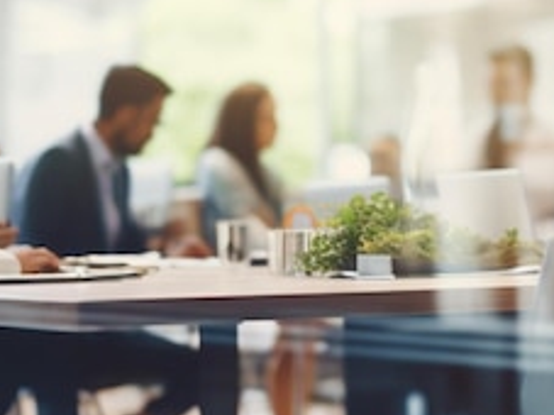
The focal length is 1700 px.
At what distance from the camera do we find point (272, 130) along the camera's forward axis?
4982 mm

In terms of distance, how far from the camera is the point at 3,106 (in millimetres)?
8250

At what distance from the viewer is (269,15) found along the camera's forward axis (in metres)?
9.25

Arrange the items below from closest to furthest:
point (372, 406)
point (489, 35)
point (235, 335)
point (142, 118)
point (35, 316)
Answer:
point (35, 316)
point (235, 335)
point (142, 118)
point (372, 406)
point (489, 35)

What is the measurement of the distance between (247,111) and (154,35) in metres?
4.00

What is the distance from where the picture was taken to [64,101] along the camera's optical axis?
8.45m

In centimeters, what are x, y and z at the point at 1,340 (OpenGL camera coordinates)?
(-50, -24, -312)

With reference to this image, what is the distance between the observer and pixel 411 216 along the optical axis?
2.93 metres

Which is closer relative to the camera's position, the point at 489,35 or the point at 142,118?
the point at 142,118

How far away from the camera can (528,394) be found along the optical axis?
253cm

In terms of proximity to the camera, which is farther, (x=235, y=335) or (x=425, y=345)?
(x=425, y=345)

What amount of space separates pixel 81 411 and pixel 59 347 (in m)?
0.49

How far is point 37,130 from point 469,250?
18.3ft

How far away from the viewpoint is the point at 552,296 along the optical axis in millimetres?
2337

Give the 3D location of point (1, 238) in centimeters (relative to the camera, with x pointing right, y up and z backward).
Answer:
(-51, -6, -317)

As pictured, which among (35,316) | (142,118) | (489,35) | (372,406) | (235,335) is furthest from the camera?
(489,35)

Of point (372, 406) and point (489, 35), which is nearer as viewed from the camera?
point (372, 406)

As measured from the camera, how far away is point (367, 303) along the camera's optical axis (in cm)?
246

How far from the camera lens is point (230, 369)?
304 cm

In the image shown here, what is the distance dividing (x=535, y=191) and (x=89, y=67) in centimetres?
391

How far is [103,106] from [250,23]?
17.0ft

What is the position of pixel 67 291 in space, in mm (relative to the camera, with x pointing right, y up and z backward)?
(-299, -120, -2456)

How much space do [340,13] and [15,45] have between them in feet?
6.23
